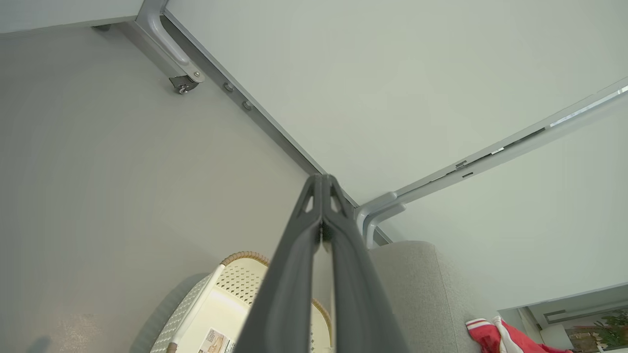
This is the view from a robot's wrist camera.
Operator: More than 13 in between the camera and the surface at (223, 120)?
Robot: yes
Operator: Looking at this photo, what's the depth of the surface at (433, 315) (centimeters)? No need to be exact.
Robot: 52 cm
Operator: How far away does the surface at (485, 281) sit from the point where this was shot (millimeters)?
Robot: 1123 mm
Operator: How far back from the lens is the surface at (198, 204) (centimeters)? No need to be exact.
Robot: 56 cm
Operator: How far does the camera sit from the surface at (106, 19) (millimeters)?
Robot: 499 mm
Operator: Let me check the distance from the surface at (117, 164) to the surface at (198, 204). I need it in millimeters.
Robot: 180 mm
